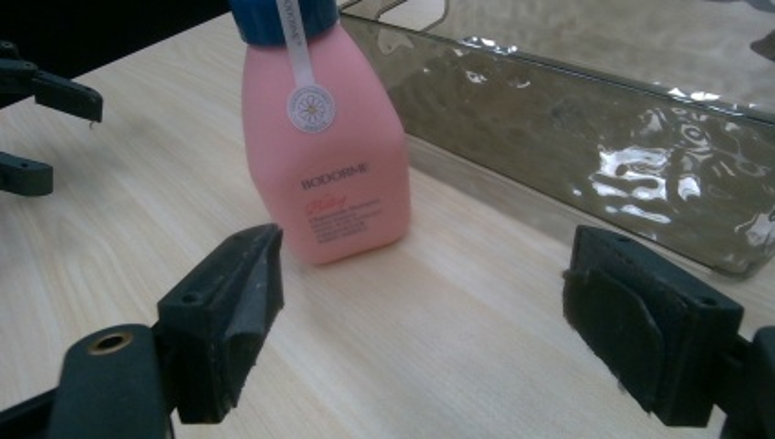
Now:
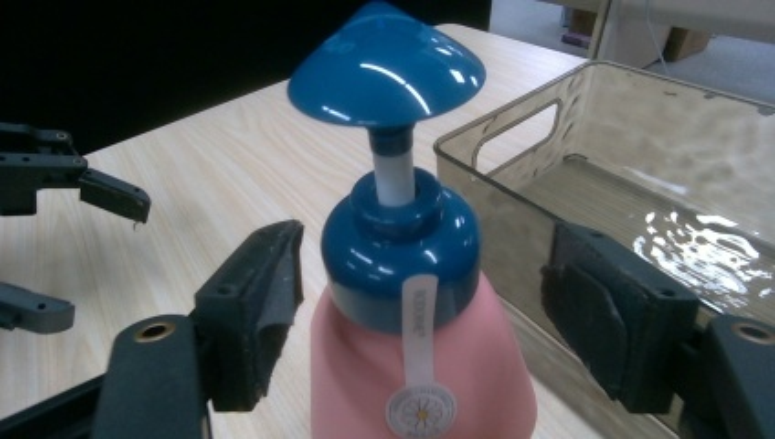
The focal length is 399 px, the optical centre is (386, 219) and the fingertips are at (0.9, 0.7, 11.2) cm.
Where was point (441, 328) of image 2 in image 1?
[312, 41]
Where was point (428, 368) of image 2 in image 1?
[309, 71]
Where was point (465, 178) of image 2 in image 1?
[367, 31]
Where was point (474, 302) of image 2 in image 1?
[334, 33]
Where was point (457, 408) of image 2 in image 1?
[335, 106]
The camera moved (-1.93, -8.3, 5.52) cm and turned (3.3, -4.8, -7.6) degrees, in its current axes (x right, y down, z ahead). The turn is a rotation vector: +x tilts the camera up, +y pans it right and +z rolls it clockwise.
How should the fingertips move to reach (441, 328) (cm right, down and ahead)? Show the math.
In image 1: (312, 41)
Lens distortion: small
Corrected for the turn = (312, 41) rotated by (-3.3, 4.8, 7.6) degrees = (369, 64)
Shift in y = 64 − 328 = -264 px
Pixels from centre = 64 − 219 = -155 px
Depth = (focal length × move down − pixels from centre × move ahead) / shift = (399 × (-8.3) − (-155) × 5.52) / (-264) = (-3311.7 − (-855.6)) / (-264) = -2456.1 / (-264) = 9.3 cm
Right of the camera = (x − centre x) × depth / focal length = (441 − 386) × 9.3 / 399 = 1.3 cm
Down from the camera = (y − centre y) × depth / focal length = (328 − 219) × 9.3 / 399 = 2.5 cm
From the fingertips = (right, down, depth) − fingertips = (1.3, 2.5, 9.3) − (0.9, 0.7, 11.2) = (0.4, 1.8, -1.9) cm
If I closed now, would that point be between the fingertips? maybe
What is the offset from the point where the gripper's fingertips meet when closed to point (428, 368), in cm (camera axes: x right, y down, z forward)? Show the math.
In image 1: (309, 71)
Lens distortion: small
Corrected for the turn = (309, 71) rotated by (-3.3, 4.8, 7.6) degrees = (362, 92)
Shift in y = 92 − 368 = -276 px
Pixels from centre = 92 − 219 = -127 px
Depth = (focal length × move down − pixels from centre × move ahead) / shift = (399 × (-8.3) − (-127) × 5.52) / (-276) = (-3311.7 − (-701.04)) / (-276) = -2610.66 / (-276) = 9.5 cm
Right of the camera = (x − centre x) × depth / focal length = (428 − 386) × 9.5 / 399 = 1.0 cm
Down from the camera = (y − centre y) × depth / focal length = (368 − 219) × 9.5 / 399 = 3.5 cm
From the fingertips = (right, down, depth) − fingertips = (1.0, 3.5, 9.5) − (0.9, 0.7, 11.2) = (0.1, 2.8, -1.7) cm
If I closed now, would that point be between the fingertips? no
